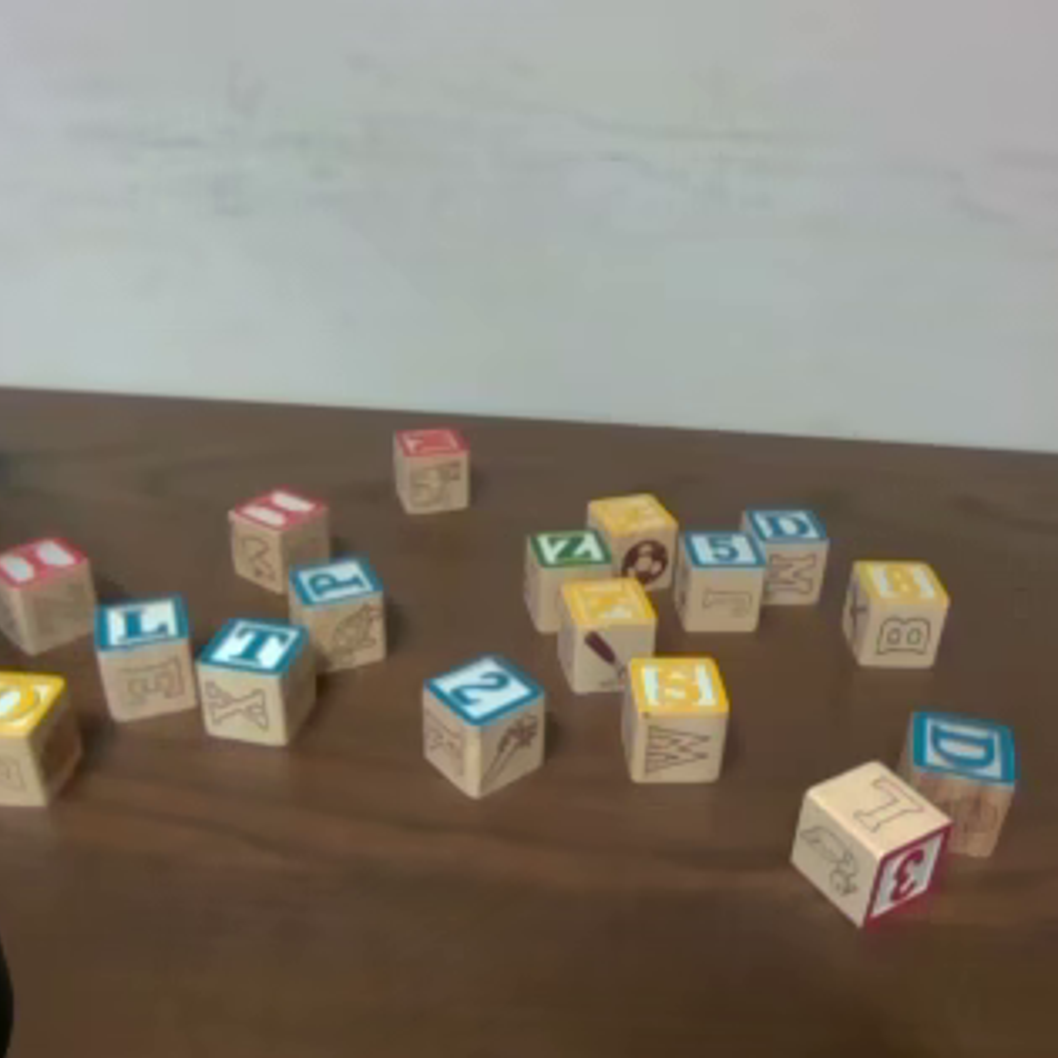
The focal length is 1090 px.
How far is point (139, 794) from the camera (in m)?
0.35
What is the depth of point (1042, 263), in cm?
55.6
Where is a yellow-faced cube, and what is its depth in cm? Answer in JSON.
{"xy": [8, 727], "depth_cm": 32.8}
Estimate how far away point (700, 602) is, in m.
0.43
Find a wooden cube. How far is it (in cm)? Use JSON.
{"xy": [868, 854], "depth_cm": 30.1}
